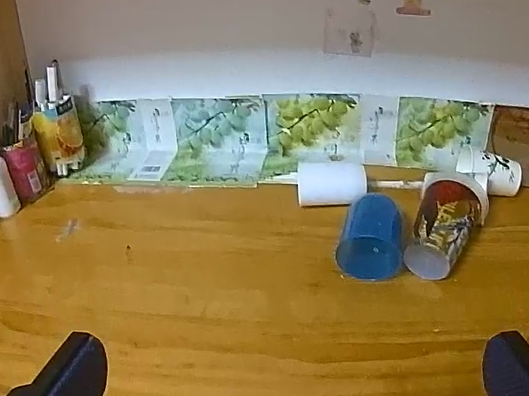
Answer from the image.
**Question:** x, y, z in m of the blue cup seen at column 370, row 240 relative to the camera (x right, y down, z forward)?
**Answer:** (0.085, 0.035, 0.481)

